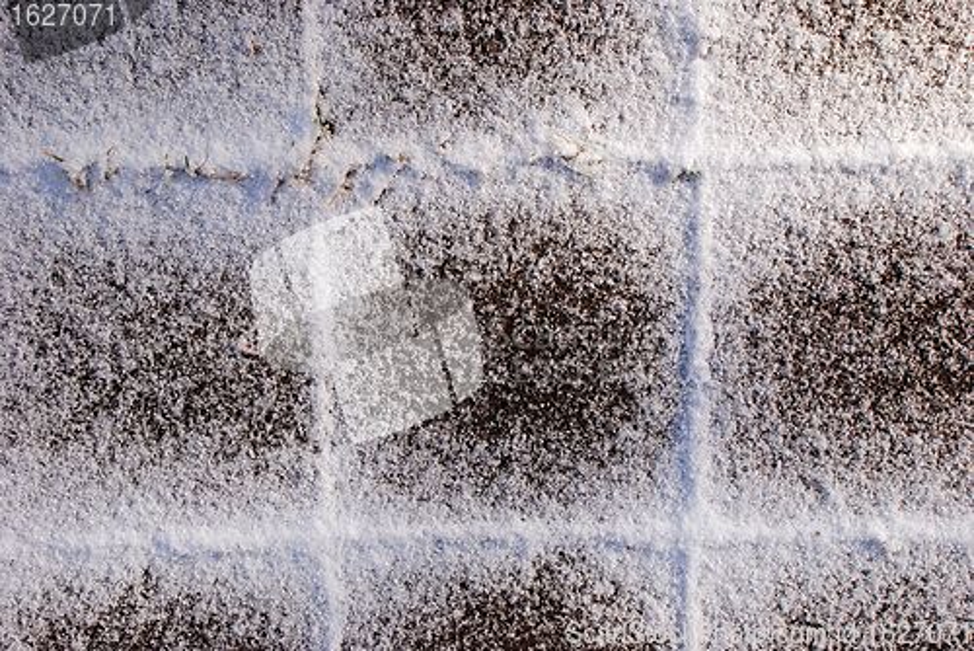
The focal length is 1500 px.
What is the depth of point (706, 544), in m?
0.49
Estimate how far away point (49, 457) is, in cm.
48.9
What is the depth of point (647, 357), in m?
0.48
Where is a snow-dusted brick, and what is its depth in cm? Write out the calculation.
Location: (544, 345)
Endpoints: (489, 509), (606, 174)
Size in pixels = √((606 - 489)² + (509 - 174)²) = 355 px
True size ≈ 11.5 cm
Distance = focal length · true size / size in pixels = 1500 · 11.5 / 355 = 48.6 cm
